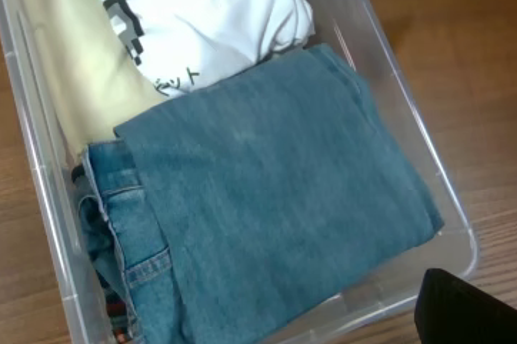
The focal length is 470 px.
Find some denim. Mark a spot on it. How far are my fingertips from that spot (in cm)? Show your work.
Where the fingertips would meet: at (193, 292), depth ≈ 9.5 cm
Denim: at (260, 190), depth ≈ 32.3 cm
Forward = object depth − fingertip depth = 32.3 − 9.5 = 22.8 cm
Right of the fingertips ≈ 4.4 cm
Down from the fingertips ≈ 1.0 cm
Total distance = √(forward² + right² + down²) = √(22.8² + 4.4² + 1.0²) = 23.2 cm
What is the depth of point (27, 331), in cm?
38.2
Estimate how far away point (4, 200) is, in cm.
40.9
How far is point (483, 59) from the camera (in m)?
0.524
